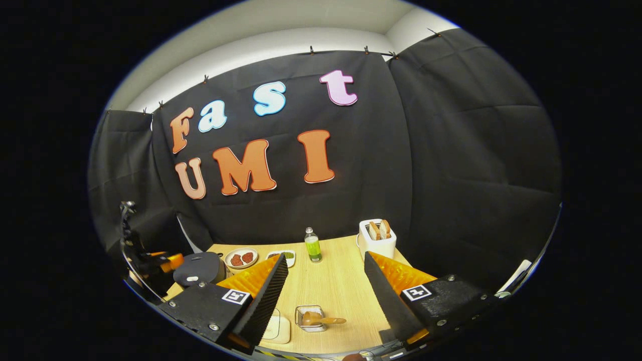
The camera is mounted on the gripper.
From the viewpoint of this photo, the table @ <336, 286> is 49.2 cm away.
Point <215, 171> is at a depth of 81.2 cm.
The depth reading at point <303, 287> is 50.4 cm.
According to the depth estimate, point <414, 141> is 77.0 cm from the camera.
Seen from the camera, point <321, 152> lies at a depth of 81.7 cm.
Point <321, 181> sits 85.2 cm from the camera.
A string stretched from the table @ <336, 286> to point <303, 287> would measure 12.9 cm.
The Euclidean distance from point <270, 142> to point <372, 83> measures 70.7 cm.
